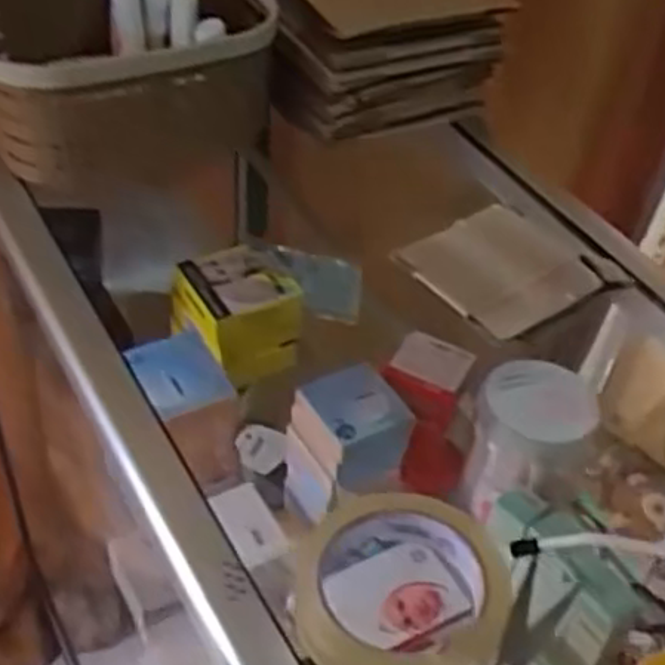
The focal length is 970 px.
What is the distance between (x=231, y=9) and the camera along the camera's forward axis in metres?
0.735

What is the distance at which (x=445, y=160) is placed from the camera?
2.736ft

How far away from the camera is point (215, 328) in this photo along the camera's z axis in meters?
0.831

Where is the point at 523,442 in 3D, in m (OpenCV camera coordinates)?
(0.137, 0.078, 0.692)

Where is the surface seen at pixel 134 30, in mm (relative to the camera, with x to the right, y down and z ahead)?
(-144, -219, 716)

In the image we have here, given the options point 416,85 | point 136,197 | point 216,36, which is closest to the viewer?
point 216,36

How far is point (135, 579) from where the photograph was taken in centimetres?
68.3

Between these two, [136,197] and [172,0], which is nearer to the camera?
[172,0]

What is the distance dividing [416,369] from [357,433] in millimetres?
77

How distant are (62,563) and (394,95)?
992 mm

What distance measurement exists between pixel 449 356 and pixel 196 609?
0.324m

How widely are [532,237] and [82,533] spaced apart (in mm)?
990

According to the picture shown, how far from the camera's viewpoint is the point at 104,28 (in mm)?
725

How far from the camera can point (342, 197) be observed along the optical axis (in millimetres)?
982

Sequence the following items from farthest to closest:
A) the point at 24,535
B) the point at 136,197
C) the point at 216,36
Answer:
the point at 24,535 → the point at 136,197 → the point at 216,36

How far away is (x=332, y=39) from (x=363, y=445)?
289mm

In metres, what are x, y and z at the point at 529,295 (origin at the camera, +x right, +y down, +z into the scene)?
(0.120, -0.023, 0.594)

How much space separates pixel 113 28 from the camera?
2.349 feet

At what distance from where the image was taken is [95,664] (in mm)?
1443

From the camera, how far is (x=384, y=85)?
28.13 inches

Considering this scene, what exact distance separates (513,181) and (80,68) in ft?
1.041

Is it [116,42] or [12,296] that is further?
[12,296]
